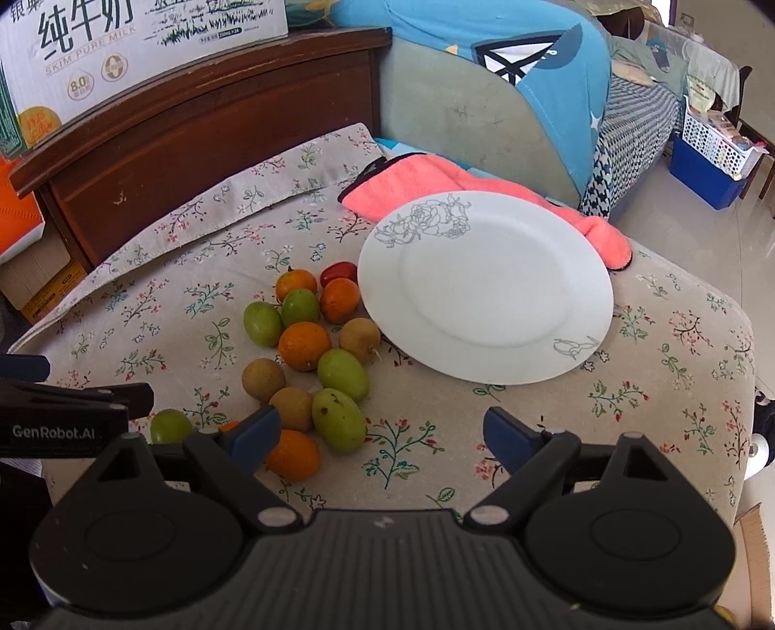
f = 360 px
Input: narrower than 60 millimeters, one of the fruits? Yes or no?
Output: yes
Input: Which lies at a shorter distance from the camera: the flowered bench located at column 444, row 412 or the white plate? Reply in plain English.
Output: The flowered bench is closer to the camera.
